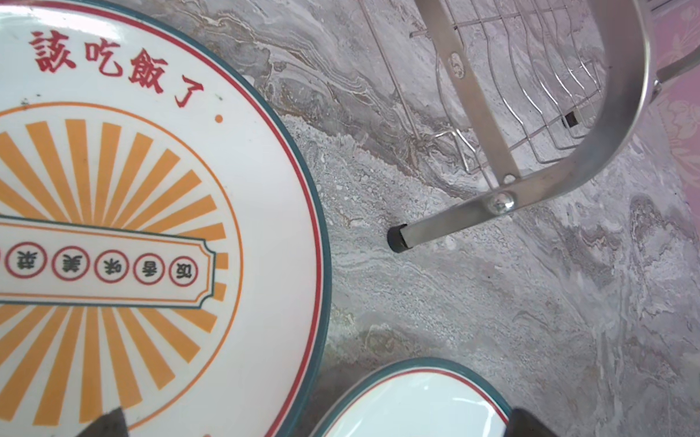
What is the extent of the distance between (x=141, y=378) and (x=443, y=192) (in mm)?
227

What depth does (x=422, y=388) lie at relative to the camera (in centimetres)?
22.0

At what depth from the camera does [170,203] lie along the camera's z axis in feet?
0.560

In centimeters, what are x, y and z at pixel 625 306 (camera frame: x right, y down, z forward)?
(27.9, 8.4, 42.9)

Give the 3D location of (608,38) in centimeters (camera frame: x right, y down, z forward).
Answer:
(8.8, -5.8, 14.2)

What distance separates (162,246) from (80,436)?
9.7 centimetres

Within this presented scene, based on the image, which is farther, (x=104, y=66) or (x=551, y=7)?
(x=551, y=7)

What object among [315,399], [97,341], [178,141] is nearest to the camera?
[97,341]

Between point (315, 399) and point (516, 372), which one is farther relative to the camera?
point (516, 372)

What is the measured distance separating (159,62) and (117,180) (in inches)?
2.16

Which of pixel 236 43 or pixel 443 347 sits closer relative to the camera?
pixel 236 43

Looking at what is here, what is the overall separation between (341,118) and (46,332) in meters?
0.190

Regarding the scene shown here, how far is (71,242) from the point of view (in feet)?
0.474

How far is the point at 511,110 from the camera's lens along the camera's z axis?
0.384 metres

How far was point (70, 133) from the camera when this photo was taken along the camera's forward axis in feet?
0.498

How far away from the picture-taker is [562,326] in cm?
34.9

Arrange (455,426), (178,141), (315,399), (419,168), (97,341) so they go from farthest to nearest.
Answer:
1. (419,168)
2. (455,426)
3. (315,399)
4. (178,141)
5. (97,341)

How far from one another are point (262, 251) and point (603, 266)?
38.2 centimetres

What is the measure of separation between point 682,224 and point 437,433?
58.2 centimetres

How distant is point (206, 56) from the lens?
0.583 feet

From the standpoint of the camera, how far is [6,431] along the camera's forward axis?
121mm

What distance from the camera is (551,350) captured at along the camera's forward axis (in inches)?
13.06

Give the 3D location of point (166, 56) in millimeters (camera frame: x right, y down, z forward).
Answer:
(-85, -70, 171)
